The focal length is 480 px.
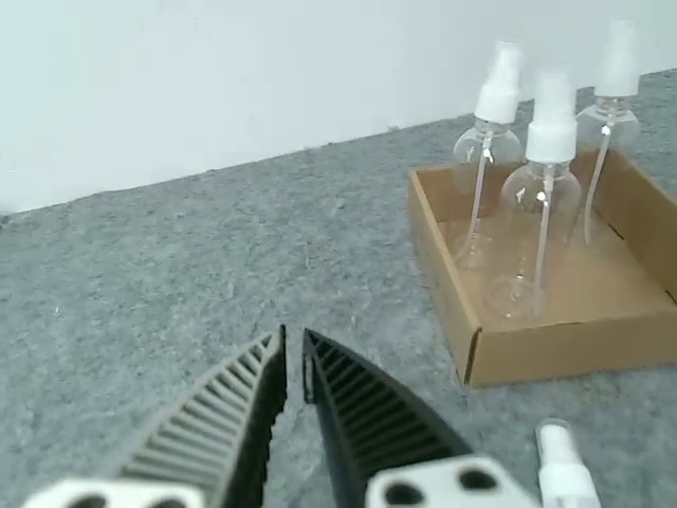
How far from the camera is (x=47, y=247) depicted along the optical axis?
14.40 inches

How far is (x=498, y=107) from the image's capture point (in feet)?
0.827

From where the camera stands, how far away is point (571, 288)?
31.0cm

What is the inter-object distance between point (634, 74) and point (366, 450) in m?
0.294

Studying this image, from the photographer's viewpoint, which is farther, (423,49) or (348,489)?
(423,49)

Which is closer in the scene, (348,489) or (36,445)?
(348,489)

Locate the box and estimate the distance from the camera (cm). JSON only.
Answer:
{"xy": [571, 355], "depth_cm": 24.9}

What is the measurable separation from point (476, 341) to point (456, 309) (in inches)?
0.89

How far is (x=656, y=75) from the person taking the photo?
47.2 cm

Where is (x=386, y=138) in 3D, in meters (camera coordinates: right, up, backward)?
(0.045, 0.109, -0.433)

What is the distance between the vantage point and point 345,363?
0.114 m

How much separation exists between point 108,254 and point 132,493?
313mm

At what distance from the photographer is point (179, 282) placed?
0.321 m

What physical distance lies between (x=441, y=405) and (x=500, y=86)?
0.168m

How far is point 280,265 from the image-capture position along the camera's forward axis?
322mm

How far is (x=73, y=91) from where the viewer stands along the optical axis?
388mm

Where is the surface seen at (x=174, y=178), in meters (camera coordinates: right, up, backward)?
(-0.151, 0.074, -0.443)

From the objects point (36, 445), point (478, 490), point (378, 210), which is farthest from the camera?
point (378, 210)
